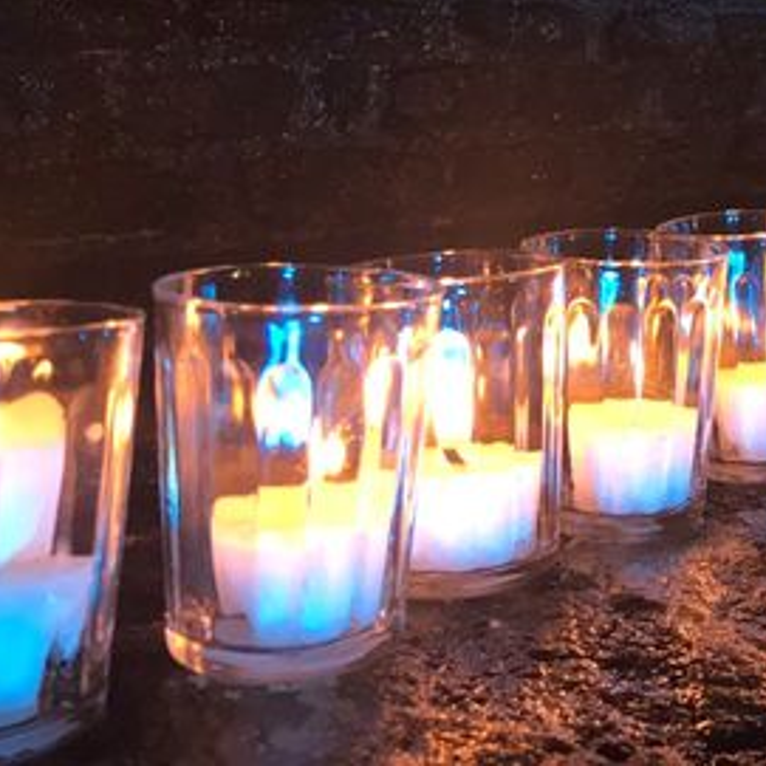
> Identify whichever of the glass candle holder at column 286, row 462 and the spot at column 657, row 510 lies farther from the camera. Tell me briefly.
Looks like the spot at column 657, row 510.
> Camera-to-glass rim at column 380, row 284 range? Measure in cm. Tell me briefly.
45.8 cm from the camera.
> how far away is the glass rim at column 380, row 284 from the glass candle holder at column 286, row 462
Measure in cm. Answer in a sentence.
They're about 5.3 cm apart.
> Hey, which is nearer the camera, the spot at column 764, row 264 or the candle flame at column 450, row 388? Answer in a sentence.
The candle flame at column 450, row 388 is nearer the lens.
